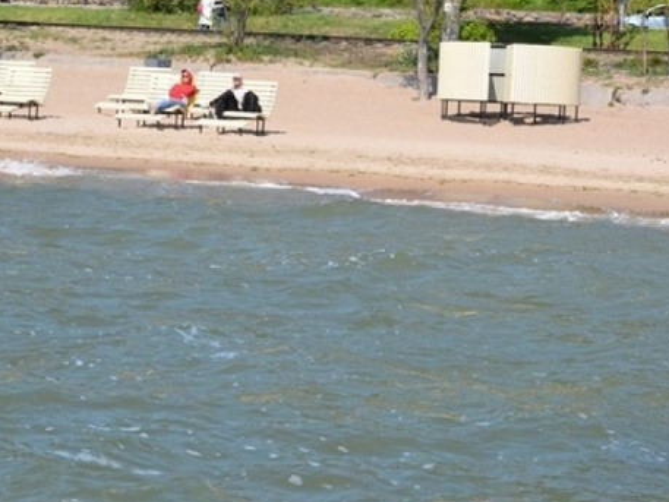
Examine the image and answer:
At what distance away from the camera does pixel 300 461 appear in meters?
10.3

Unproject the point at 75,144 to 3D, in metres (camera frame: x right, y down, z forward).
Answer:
(-3.63, -1.50, 25.43)

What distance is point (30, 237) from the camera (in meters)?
18.3

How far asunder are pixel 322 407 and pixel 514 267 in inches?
232

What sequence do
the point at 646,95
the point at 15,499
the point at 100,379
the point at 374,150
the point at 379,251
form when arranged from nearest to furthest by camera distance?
the point at 15,499, the point at 100,379, the point at 379,251, the point at 374,150, the point at 646,95

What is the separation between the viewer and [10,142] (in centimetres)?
2564

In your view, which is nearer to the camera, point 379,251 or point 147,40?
point 379,251

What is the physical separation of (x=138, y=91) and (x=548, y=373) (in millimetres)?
16333

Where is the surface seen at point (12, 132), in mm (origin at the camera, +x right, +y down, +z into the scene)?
(-4652, -1715, 26265)

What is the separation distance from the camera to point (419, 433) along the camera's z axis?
10.9 m

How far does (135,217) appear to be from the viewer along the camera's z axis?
65.4 ft

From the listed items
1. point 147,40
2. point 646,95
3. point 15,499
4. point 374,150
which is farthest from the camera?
point 147,40

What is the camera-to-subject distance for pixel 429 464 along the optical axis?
1028cm

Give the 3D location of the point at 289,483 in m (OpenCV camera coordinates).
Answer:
(-0.25, 1.27, 9.87)

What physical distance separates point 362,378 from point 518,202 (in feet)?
30.2

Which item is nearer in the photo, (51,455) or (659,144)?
(51,455)

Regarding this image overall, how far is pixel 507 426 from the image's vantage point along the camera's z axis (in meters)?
11.1

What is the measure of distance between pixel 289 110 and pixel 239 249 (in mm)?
10889

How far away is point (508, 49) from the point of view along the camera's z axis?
27128 mm

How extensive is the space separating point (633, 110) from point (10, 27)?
14.7m

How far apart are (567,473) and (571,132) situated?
16812mm

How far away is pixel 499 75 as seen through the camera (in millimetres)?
27512

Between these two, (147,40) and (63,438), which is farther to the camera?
(147,40)
